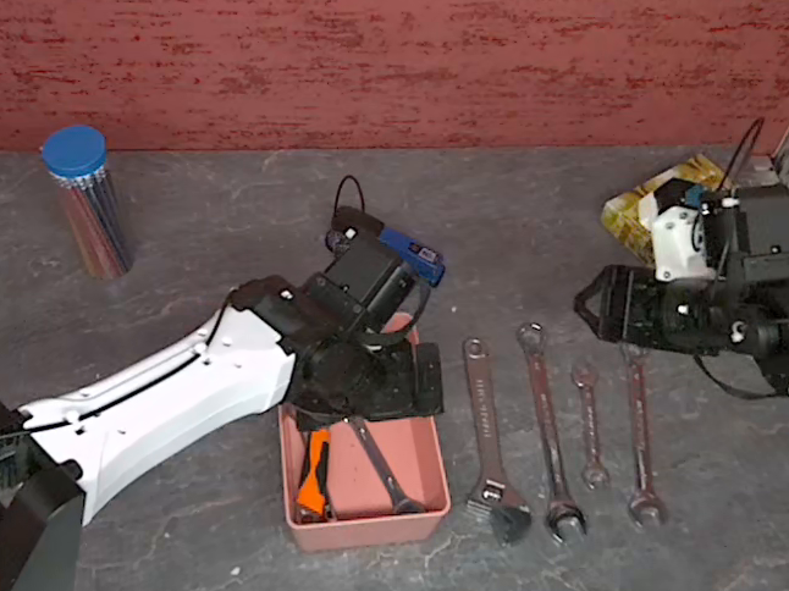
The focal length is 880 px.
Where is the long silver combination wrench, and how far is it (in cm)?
(511, 517), 91.3 cm
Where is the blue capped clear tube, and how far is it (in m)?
(75, 156), 0.954 m
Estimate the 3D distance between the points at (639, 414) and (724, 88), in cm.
47.7
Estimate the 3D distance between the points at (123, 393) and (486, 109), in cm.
80.7
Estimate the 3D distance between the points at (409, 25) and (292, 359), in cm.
62.5
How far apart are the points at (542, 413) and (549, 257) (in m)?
0.233
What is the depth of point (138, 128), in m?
1.231
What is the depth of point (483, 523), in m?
0.908
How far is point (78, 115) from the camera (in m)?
1.226
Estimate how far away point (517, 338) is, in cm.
105.4
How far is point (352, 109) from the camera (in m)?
1.213
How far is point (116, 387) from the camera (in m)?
0.528
